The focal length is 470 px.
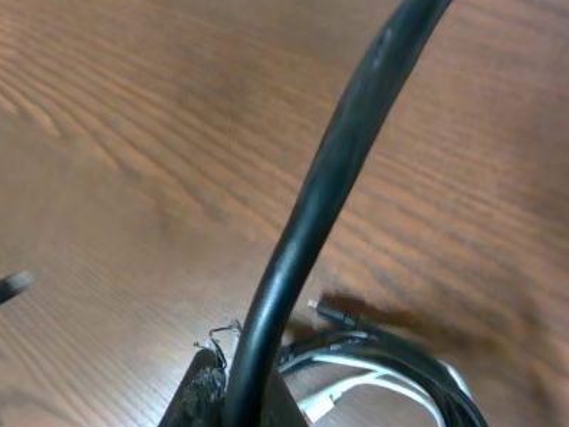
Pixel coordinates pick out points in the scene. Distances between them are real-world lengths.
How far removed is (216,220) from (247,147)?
5.8 cm

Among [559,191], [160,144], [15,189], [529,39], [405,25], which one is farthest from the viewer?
[15,189]

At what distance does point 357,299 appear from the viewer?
0.298 m

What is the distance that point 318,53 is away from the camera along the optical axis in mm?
342

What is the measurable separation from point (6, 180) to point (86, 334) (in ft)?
0.550

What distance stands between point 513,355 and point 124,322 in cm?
25.2

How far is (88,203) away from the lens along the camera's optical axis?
1.200 feet

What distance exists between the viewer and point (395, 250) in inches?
11.77

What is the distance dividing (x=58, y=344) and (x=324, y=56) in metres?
0.297

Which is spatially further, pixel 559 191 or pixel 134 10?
pixel 134 10

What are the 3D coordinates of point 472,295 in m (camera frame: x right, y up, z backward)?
(0.107, -0.047, -0.283)

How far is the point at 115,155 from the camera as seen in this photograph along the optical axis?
0.368 metres

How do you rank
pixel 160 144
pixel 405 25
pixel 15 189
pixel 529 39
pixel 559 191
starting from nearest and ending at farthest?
pixel 405 25, pixel 559 191, pixel 529 39, pixel 160 144, pixel 15 189

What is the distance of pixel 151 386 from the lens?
31.9 centimetres

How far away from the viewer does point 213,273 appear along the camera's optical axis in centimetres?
32.6

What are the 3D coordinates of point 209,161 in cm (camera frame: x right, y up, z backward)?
(-5.7, 3.9, -34.5)

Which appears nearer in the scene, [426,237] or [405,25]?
[405,25]

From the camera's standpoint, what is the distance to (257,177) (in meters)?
0.333

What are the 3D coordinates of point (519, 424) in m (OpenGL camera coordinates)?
(0.124, -0.113, -0.264)

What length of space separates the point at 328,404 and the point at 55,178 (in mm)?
282

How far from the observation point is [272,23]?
357mm

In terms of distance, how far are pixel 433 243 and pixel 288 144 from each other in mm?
116

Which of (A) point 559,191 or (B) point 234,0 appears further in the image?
(B) point 234,0
